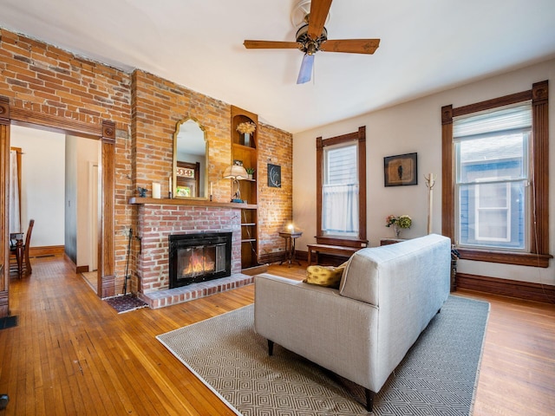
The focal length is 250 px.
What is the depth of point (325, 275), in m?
1.71
